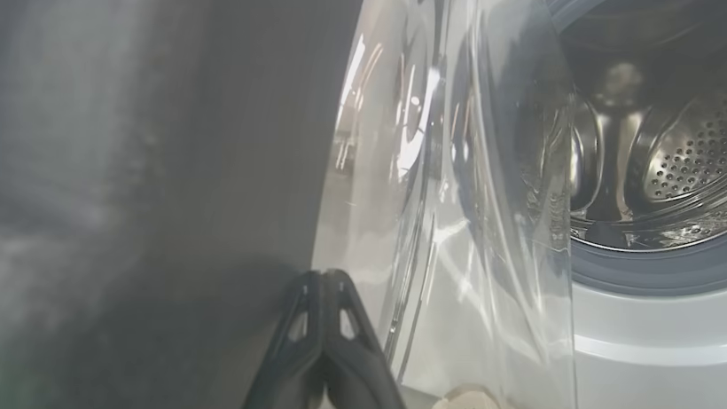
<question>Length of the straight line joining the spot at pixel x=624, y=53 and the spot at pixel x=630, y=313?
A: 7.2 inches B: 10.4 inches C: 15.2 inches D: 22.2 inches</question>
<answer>B</answer>
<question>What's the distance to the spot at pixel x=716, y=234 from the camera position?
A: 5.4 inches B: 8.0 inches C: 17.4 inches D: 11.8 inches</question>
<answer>C</answer>
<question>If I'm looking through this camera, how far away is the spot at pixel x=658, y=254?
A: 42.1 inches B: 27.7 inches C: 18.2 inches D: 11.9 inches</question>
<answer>C</answer>
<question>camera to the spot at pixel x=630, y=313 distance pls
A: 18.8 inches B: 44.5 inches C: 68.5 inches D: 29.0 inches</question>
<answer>A</answer>
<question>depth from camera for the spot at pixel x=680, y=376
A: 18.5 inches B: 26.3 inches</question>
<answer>A</answer>
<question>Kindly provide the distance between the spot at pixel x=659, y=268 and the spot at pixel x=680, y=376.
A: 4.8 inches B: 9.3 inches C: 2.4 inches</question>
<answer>A</answer>
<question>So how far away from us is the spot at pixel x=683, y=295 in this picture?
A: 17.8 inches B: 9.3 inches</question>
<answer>A</answer>
